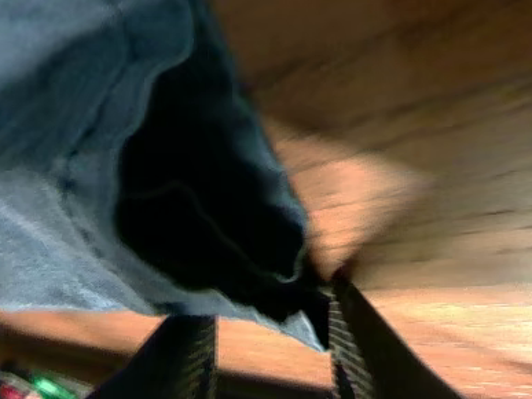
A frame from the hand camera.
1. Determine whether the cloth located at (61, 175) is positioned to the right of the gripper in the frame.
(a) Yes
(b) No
(b) No
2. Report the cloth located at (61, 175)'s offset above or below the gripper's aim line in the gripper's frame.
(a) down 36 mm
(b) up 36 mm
(b) up 36 mm
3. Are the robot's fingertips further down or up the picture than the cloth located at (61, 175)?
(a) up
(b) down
(b) down
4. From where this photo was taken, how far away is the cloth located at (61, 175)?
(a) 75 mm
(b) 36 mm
(a) 75 mm
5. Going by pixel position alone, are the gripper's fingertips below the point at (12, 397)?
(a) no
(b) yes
(a) no
